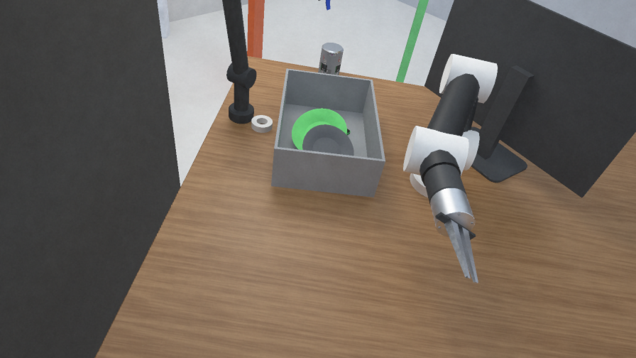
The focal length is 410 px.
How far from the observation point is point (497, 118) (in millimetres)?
1137

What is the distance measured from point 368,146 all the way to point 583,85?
0.53 m

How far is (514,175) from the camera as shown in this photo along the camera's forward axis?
1186 mm

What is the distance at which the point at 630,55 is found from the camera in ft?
2.83

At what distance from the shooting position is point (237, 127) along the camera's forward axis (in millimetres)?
1181

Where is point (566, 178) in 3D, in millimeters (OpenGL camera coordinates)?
(633, 1, -1055)

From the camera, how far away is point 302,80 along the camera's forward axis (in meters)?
1.24

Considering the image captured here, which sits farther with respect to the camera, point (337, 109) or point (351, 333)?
point (337, 109)

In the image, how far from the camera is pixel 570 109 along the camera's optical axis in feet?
3.27

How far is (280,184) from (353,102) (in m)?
0.42

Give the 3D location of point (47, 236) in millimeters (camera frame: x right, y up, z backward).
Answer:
(-664, -142, -1015)

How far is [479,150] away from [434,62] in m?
0.31

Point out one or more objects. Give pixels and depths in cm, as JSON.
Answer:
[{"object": "can", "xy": [331, 58], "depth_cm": 138.5}, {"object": "monitor", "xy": [543, 90], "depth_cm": 103.6}]

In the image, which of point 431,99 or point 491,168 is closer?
point 491,168

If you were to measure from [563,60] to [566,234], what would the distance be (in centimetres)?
42.6

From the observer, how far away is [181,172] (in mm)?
2186

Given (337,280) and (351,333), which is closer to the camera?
(351,333)

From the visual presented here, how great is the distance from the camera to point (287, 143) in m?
1.15
